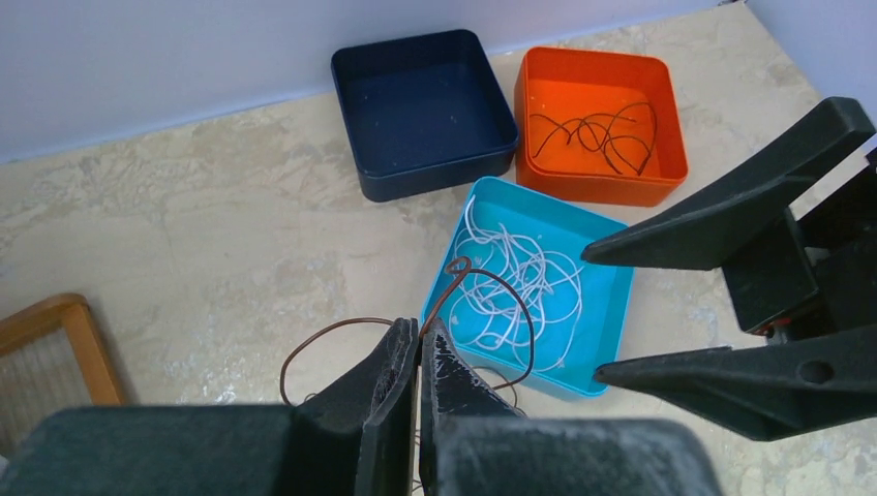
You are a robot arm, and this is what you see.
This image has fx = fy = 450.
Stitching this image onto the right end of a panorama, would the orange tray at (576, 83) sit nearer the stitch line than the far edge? No.
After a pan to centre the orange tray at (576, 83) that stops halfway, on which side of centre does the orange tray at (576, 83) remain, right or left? Right.
